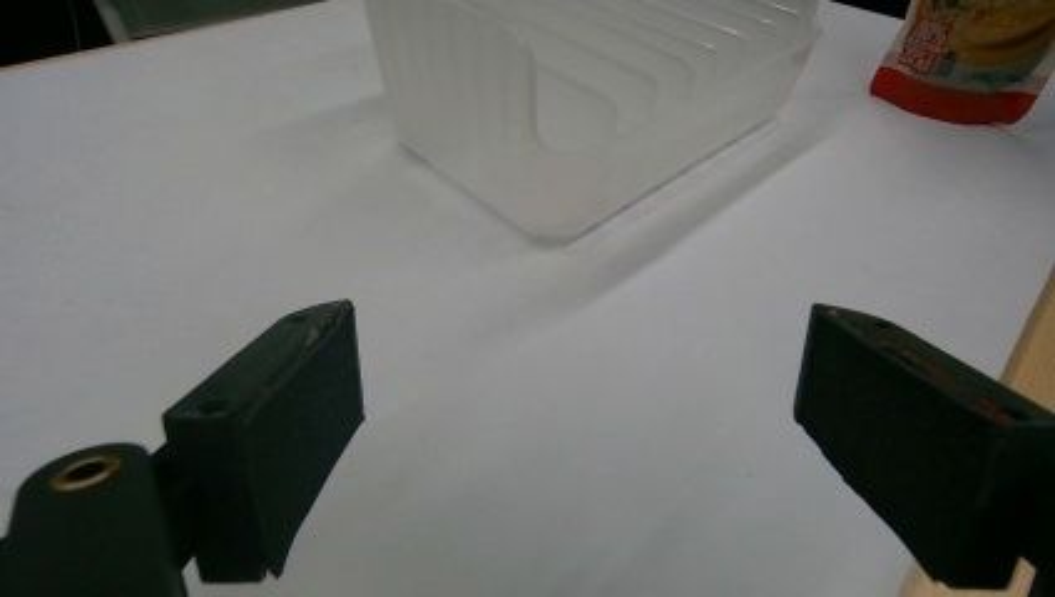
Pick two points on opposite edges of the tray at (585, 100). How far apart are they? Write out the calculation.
True size: about 21.4 cm
Edges: (394, 120), (765, 120)
Size in the image = 765 - 394 = 371 px
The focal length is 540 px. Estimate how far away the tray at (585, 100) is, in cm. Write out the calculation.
Distance from the camera = focal length * true size / size in the image = 540 * 21.4 / 371 = 31.1 cm
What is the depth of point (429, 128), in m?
0.258
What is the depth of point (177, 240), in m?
0.236
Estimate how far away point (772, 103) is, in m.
0.316
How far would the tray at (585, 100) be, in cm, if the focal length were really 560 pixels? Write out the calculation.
Distance from the camera = focal length * true size / size in the image = 560 * 21.4 / 371 = 32.3 cm
